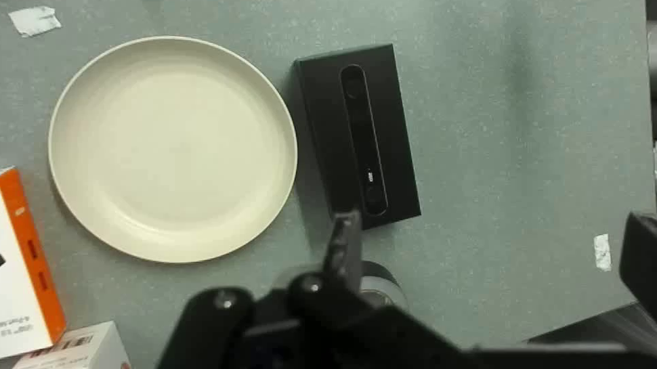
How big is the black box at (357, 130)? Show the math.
Physical size ≈ 19.9 cm
Edge pixels: (343, 50), (375, 226)
Size in the image = sqrt((375 - 343)^2 + (226 - 50)^2) = 179 px
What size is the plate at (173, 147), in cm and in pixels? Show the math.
Physical size ≈ 25.2 cm
Edge pixels: (172, 36), (172, 262)
Size in the image = 262 - 36 = 226 px
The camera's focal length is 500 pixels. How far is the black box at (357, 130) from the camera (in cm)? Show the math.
Depth = focal length * physical size / size in the image = 500 * 19.9 / 179 = 55.6 cm
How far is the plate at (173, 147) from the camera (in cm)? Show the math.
Depth = focal length * physical size / size in the image = 500 * 25.2 / 226 = 55.8 cm
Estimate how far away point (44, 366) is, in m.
0.523
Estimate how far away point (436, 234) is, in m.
0.678
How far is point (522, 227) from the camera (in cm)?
70.9
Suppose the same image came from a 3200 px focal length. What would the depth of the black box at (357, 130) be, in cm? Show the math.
Depth = focal length * physical size / size in the image = 3200 * 19.9 / 179 = 355.8 cm
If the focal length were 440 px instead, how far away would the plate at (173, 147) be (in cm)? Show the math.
Depth = focal length * physical size / size in the image = 440 * 25.2 / 226 = 49.1 cm
